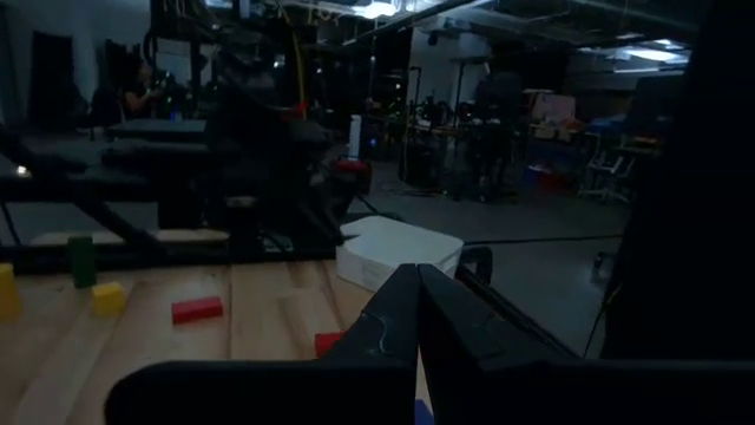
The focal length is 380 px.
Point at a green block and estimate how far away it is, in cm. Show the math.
Location: (79, 242)
Edge pixels: (79, 236), (84, 287)
Size in the image = sqrt((84 - 79)^2 + (287 - 236)^2) = 51 px
Physical size: about 7.5 cm
Distance from the camera = focal length * physical size / size in the image = 380 * 7.5 / 51 = 55.9 cm
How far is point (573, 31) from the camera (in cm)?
496.5
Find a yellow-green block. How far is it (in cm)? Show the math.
Location: (109, 294)
Edge pixels: (107, 284), (110, 314)
Size in the image = sqrt((110 - 107)^2 + (314 - 284)^2) = 30 px
Physical size: about 4.0 cm
Distance from the camera = focal length * physical size / size in the image = 380 * 4.0 / 30 = 50.7 cm
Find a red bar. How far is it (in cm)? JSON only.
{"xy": [201, 308], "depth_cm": 50.6}
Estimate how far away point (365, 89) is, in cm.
548.3
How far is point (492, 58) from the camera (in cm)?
529.5
